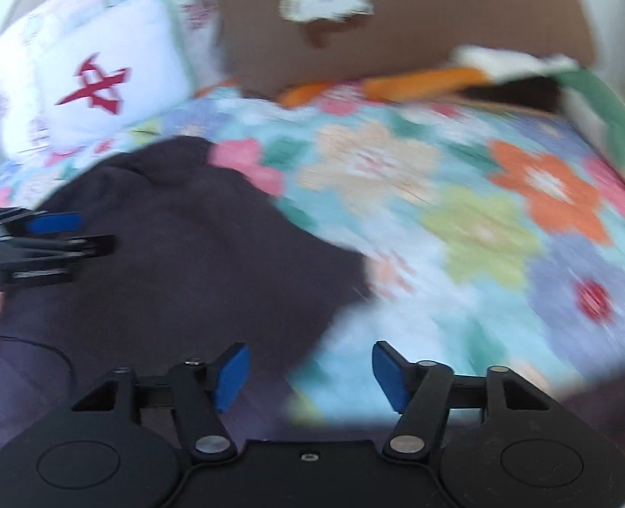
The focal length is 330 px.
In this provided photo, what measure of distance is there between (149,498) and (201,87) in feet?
2.069

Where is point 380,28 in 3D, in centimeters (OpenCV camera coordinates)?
(10.3, -34.2, 41.0)

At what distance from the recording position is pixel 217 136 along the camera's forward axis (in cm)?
42.4

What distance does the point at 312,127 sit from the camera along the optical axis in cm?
41.6

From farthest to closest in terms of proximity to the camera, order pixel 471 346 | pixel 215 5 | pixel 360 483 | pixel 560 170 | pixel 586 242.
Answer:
pixel 215 5 > pixel 560 170 > pixel 586 242 > pixel 471 346 > pixel 360 483

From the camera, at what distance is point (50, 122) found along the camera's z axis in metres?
0.424

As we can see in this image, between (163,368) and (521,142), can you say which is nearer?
(163,368)

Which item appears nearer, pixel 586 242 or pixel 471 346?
pixel 471 346

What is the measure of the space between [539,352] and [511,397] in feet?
0.602

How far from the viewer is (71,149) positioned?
466 mm

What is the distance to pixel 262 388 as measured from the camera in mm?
207

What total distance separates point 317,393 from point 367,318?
0.068 meters

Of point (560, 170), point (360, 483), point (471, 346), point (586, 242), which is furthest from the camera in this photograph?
point (560, 170)

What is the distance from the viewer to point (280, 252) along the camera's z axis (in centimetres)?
26.8

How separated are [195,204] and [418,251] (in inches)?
8.72

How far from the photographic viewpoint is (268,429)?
0.189m

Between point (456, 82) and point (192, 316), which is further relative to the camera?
point (456, 82)

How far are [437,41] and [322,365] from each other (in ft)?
1.645

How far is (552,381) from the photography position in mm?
189

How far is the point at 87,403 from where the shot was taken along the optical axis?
6.6cm

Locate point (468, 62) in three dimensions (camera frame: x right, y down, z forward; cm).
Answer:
(24.5, -30.7, 42.2)

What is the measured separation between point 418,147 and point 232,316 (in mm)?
298

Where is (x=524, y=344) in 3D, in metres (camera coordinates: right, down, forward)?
(0.165, 0.067, 0.214)
